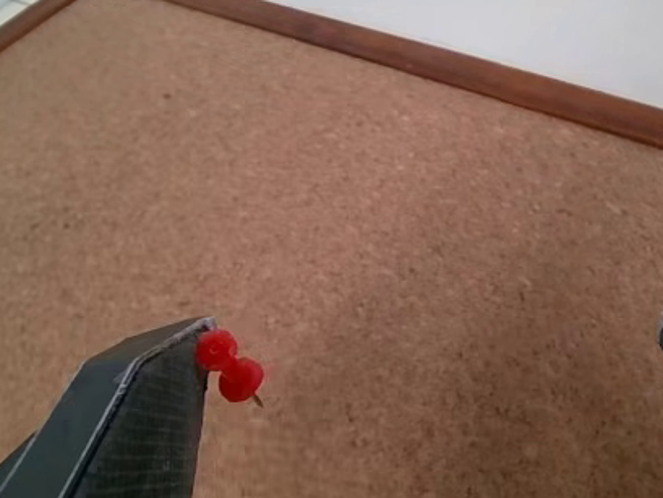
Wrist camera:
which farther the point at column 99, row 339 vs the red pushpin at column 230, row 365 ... The point at column 99, row 339.
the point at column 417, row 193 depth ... 22.3 centimeters.
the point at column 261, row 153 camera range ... 25.5 centimeters.
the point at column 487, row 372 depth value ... 17.3 centimeters.
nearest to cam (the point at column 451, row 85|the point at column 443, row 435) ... The point at column 443, row 435.
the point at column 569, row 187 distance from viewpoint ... 20.9 centimeters.
